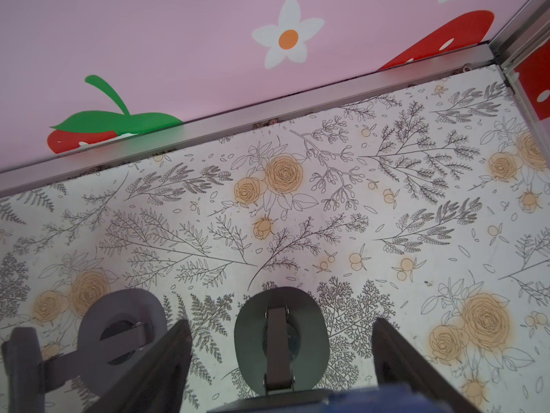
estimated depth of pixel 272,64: 23.0 cm
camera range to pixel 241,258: 22.5 cm
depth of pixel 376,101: 24.8 cm
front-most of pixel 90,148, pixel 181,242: pixel 181,242
